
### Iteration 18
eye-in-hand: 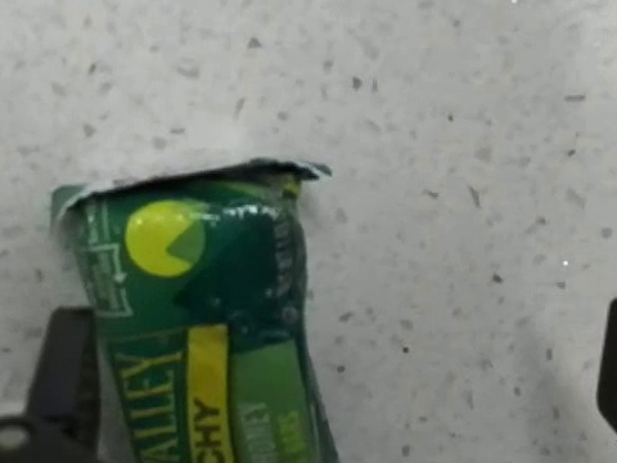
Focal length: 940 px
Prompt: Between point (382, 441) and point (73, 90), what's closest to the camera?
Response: point (73, 90)

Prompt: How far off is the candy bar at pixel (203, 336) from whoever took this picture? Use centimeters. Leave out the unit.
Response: 17


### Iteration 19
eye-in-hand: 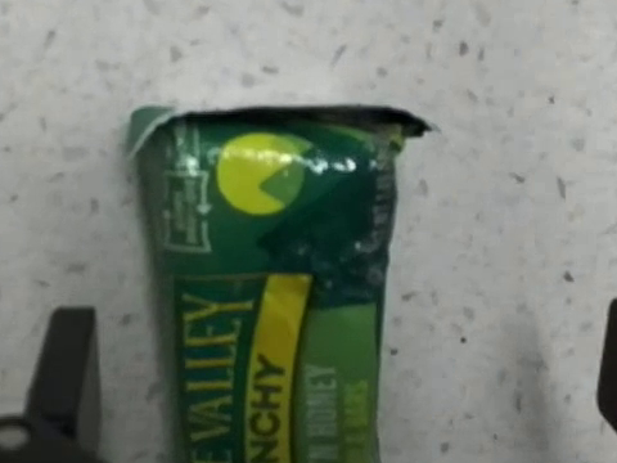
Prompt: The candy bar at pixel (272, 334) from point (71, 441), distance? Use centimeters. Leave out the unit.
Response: 6


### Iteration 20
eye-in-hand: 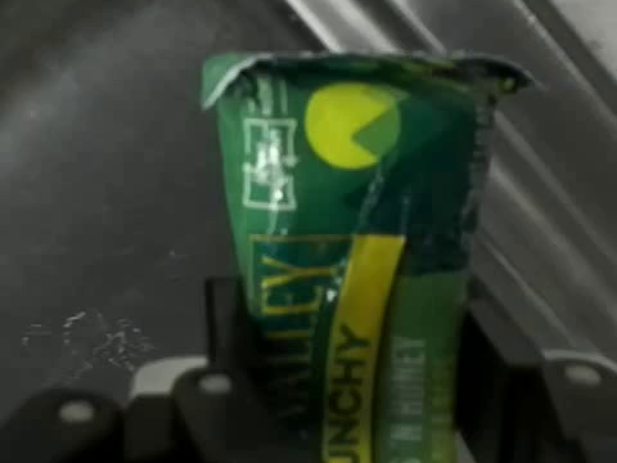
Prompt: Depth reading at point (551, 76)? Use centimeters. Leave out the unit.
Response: 26

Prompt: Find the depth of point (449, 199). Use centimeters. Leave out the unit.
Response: 14

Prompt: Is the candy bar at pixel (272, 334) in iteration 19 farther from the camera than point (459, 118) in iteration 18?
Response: No.


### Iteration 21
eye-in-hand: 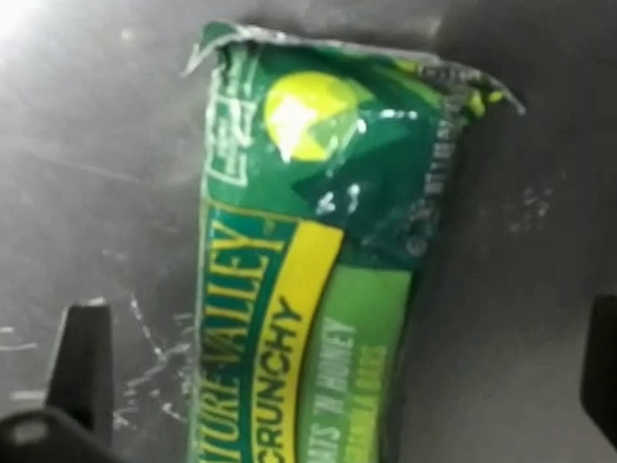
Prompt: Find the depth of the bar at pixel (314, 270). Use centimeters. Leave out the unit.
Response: 16


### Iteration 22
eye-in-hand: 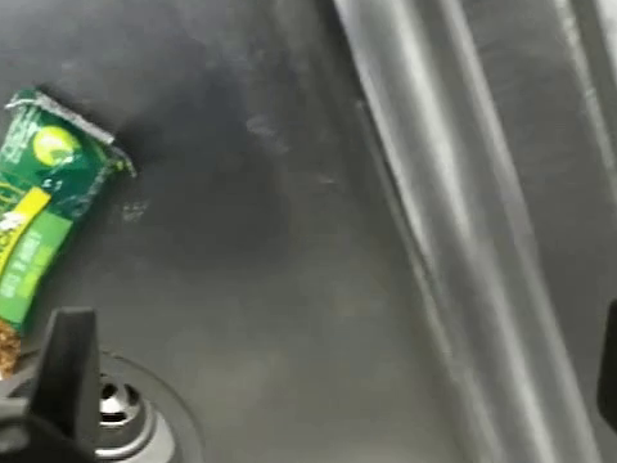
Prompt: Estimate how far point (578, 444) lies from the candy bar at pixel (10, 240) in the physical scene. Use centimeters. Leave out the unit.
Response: 21

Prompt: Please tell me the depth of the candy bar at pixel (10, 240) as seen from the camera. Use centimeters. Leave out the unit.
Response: 35

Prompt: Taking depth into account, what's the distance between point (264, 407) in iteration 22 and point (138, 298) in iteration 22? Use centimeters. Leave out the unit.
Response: 7

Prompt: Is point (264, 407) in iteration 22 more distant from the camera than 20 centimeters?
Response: Yes.

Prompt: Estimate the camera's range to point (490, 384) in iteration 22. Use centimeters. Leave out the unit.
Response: 25

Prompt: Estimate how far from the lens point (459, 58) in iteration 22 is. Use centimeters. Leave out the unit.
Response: 21

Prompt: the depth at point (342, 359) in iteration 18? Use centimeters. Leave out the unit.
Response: 20

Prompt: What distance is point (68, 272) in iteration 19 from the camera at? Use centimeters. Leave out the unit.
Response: 18

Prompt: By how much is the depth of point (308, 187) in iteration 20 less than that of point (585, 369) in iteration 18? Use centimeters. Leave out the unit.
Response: 7

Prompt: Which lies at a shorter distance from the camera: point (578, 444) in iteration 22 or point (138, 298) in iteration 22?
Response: point (578, 444) in iteration 22

